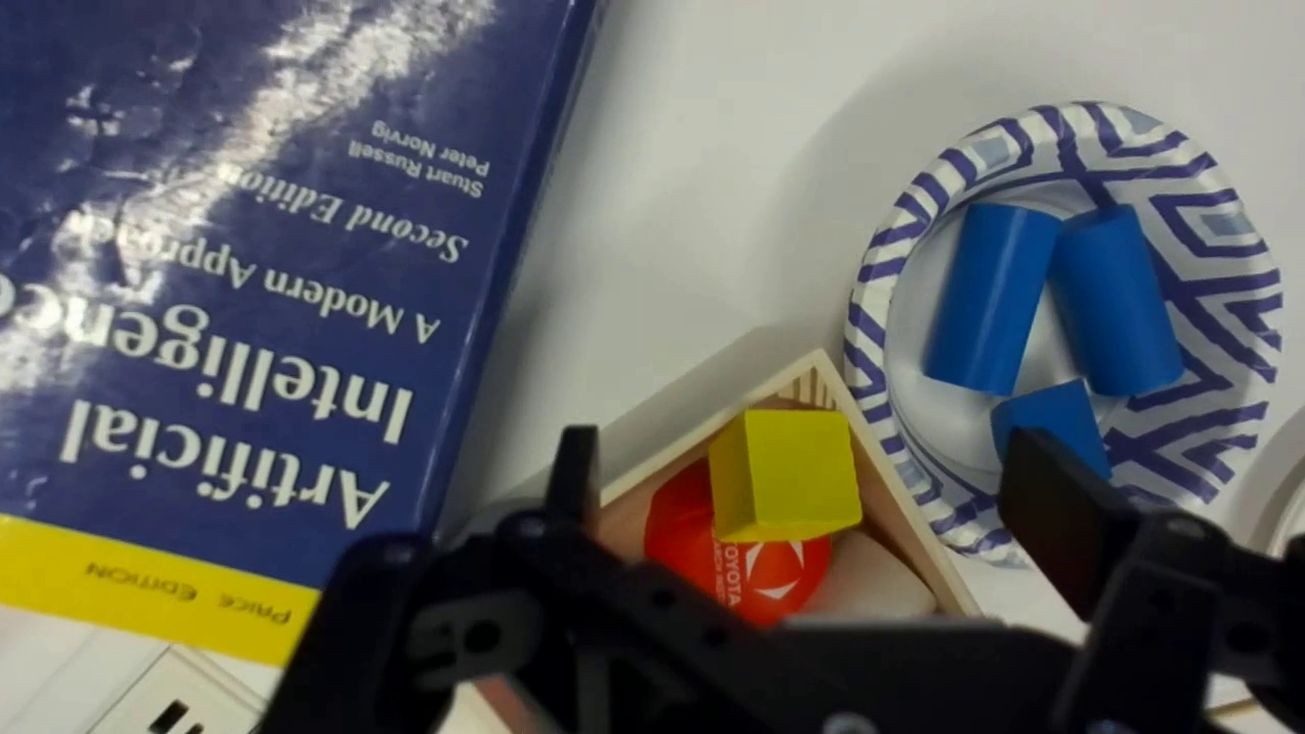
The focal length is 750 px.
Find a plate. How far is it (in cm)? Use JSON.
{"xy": [1066, 159], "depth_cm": 24.0}
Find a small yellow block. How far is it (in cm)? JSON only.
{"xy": [786, 497], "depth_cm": 20.1}
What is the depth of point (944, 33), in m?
0.267
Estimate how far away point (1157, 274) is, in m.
0.270
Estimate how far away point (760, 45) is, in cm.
25.9
